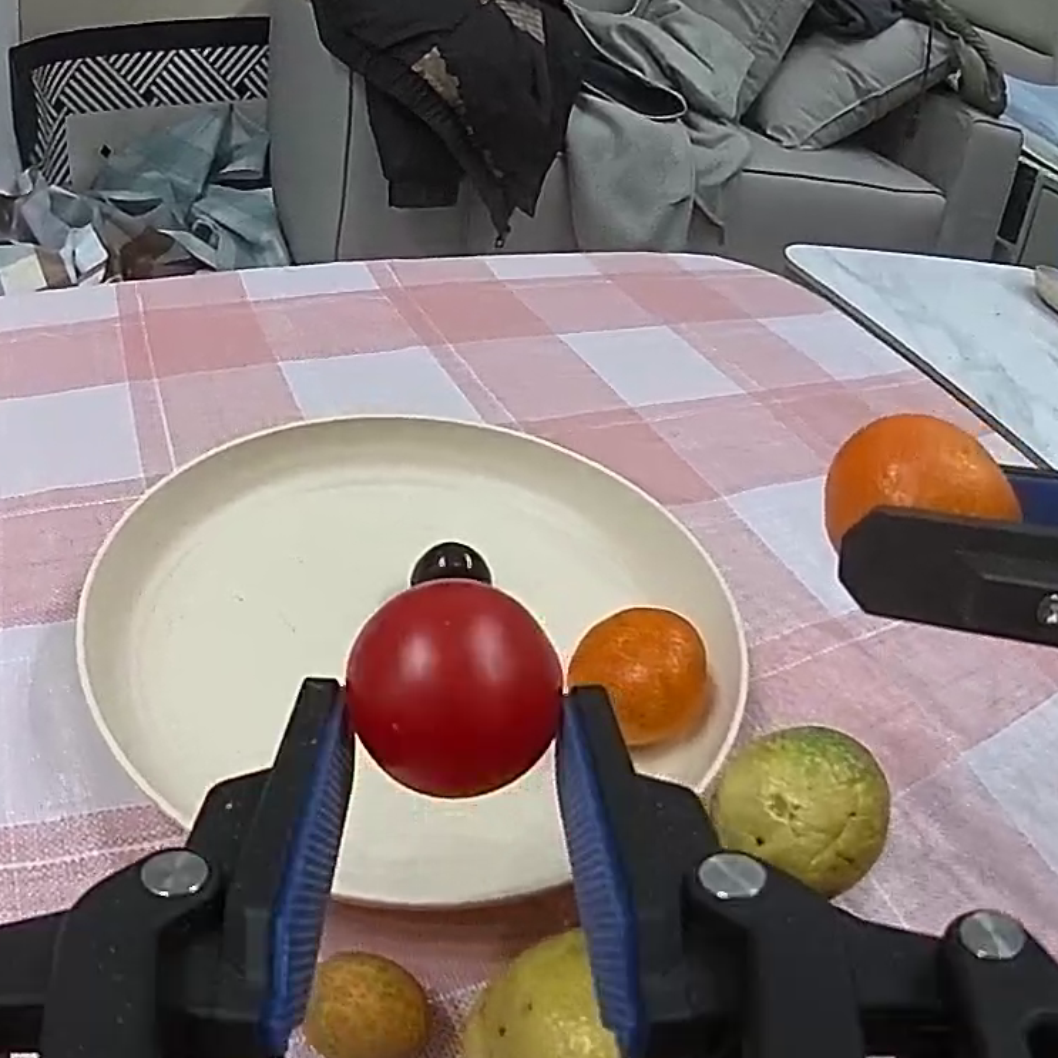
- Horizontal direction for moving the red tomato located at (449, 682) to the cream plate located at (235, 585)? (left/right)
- left
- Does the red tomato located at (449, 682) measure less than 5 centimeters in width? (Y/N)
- Y
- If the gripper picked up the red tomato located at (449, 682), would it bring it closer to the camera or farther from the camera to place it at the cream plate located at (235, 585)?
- farther
